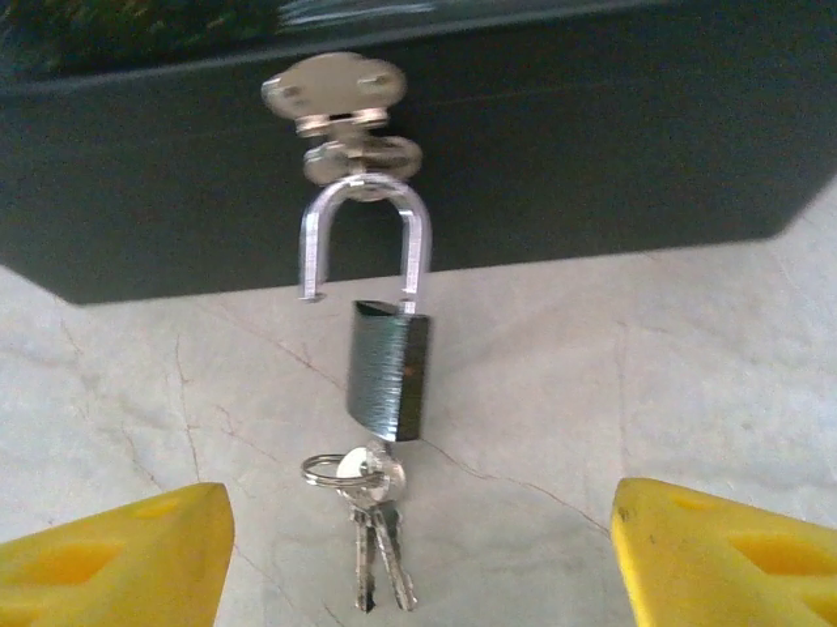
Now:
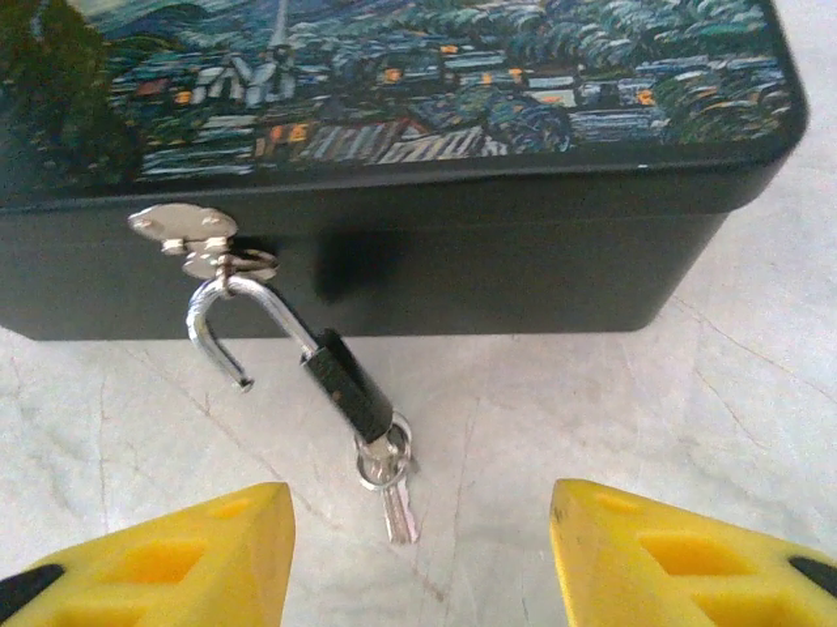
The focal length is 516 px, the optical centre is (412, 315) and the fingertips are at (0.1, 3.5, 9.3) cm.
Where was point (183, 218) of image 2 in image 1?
[336, 79]
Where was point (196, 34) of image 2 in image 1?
out of view
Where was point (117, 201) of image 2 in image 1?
[252, 61]
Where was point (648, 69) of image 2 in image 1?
out of view
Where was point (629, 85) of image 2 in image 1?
out of view
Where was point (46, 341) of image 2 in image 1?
[96, 303]
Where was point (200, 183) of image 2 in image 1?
[363, 28]
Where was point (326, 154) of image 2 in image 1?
out of view
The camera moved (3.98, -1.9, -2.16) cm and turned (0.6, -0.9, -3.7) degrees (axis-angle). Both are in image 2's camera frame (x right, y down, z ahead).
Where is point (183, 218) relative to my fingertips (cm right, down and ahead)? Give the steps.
Match in image 1: (336, 79)
Lens distortion: small
Without the rotation = (336, 79) rotated by (-0.6, 0.9, 3.7) degrees = (360, 82)
Parallax in x = 360 - 183 = 177 px
Pixels from centre = 360 - 412 = -52 px
Depth = (focal length × move right - pixels from centre × move ahead) / parallax = (516 × 3.98 - (-52) × (-2.16)) / 177 = (2053.68 - 112.32) / 177 = 1941.36 / 177 = 11.0 cm
Right of the camera = (x - centre x) × depth / focal length = (183 - 412) × 11.0 / 516 = -4.9 cm
Down from the camera = (y - centre y) × depth / focal length = (218 - 315) × 11.0 / 516 = -2.1 cm
From the fingertips = (right, down, depth) - fingertips = (-4.9, -2.1, 11.0) - (0.1, 3.5, 9.3) = (-5.0, -5.6, 1.7) cm
Would the fingertips close on that exact spot? no
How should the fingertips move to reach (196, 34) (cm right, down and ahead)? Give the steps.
Match in image 1: out of view, so can't triangulate
Depth ≈ 12.3 cm
Right of the camera = (x - centre x) × depth / focal length = (196 - 412) × 12.3 / 516 = -5.1 cm
Down from the camera = (y - centre y) × depth / focal length = (34 - 315) × 12.3 / 516 = -6.7 cm
From the fingertips = (right, down, depth) - fingertips = (-5.1, -6.7, 12.3) - (0.1, 3.5, 9.3) = (-5.2, -10.2, 3.0) cm
Would the fingertips close on that exact spot? no
